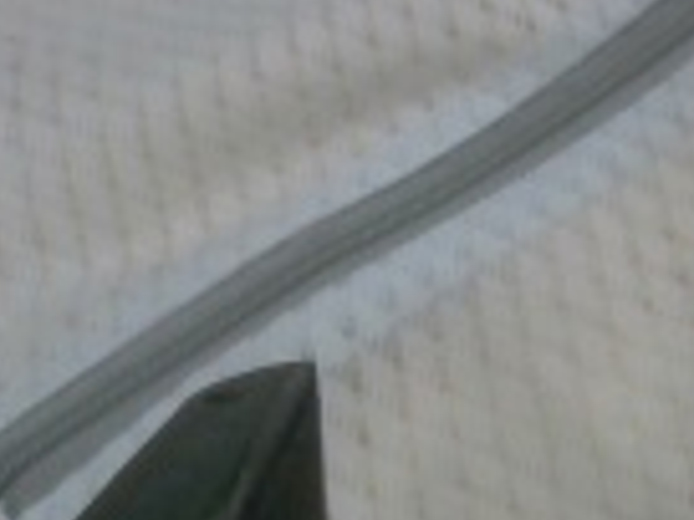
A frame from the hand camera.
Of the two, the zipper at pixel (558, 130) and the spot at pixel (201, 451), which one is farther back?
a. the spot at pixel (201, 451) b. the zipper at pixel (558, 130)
b. the zipper at pixel (558, 130)
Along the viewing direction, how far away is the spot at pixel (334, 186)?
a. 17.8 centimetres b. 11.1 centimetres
a. 17.8 centimetres
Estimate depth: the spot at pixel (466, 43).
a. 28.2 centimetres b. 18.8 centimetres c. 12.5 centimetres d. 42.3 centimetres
b. 18.8 centimetres
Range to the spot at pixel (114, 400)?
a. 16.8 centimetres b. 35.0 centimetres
a. 16.8 centimetres
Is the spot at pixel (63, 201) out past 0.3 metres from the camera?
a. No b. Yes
a. No
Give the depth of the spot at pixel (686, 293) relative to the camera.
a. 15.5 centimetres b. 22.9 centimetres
a. 15.5 centimetres
